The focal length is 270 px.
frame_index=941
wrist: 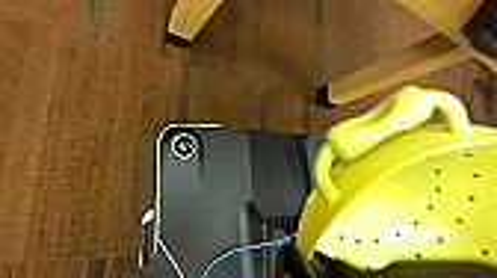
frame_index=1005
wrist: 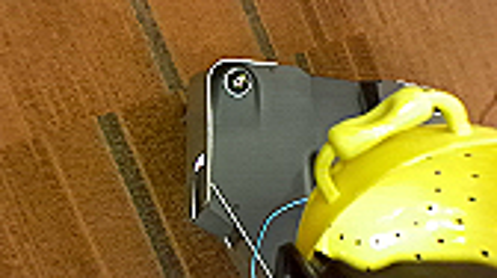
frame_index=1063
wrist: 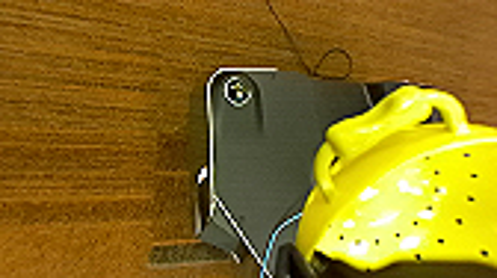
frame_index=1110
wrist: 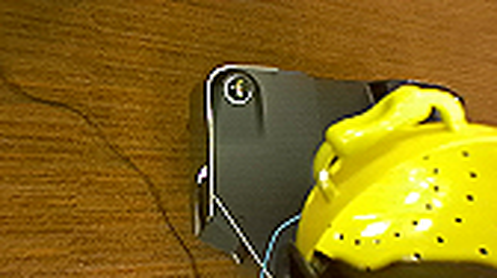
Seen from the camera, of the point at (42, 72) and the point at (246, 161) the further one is the point at (42, 72).
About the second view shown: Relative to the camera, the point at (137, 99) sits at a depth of 739 millimetres.
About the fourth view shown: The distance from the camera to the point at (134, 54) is 679 millimetres.
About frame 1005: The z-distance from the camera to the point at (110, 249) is 679 millimetres.
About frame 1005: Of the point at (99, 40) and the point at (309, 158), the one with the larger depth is the point at (99, 40).
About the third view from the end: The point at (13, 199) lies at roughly 627 millimetres from the camera.
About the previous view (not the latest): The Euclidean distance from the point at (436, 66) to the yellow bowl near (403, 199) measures 1262 millimetres.
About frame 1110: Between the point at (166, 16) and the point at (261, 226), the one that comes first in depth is the point at (261, 226).
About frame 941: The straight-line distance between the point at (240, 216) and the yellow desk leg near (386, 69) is 745 millimetres.
